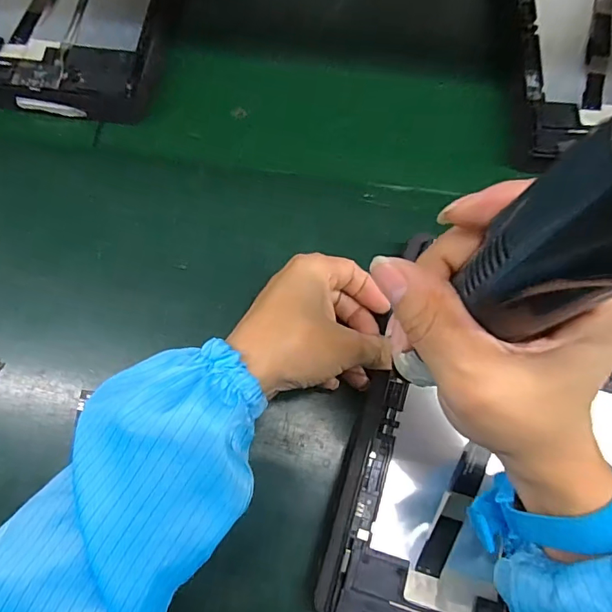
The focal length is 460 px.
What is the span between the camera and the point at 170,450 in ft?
0.629

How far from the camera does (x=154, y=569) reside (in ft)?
0.618

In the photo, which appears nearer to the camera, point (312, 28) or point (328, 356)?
point (328, 356)

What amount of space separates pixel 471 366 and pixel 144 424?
0.137 metres

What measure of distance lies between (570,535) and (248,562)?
0.169 m

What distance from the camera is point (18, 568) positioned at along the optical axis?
0.184m

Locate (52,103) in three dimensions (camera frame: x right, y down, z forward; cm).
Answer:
(-19.7, -15.4, 34.3)

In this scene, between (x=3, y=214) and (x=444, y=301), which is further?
(x=3, y=214)

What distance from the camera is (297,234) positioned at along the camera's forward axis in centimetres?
33.7

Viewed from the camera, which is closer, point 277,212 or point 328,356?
point 328,356

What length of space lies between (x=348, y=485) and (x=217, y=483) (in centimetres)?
10.0

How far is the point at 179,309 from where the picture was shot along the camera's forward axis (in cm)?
30.7

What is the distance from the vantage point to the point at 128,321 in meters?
0.298

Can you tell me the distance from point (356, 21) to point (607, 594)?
968mm

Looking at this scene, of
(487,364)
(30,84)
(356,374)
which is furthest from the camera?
(30,84)

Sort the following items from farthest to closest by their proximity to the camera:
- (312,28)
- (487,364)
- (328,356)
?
1. (312,28)
2. (328,356)
3. (487,364)

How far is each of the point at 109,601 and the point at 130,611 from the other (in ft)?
0.035

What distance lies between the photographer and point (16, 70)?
0.331m

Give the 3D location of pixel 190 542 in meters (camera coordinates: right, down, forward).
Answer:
(-0.054, 0.109, 0.195)

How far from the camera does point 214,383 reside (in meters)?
0.211

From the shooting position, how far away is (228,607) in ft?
0.822

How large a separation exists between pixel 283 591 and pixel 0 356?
0.237 meters

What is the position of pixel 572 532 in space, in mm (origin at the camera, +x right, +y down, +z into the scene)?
(109, 95, 196)
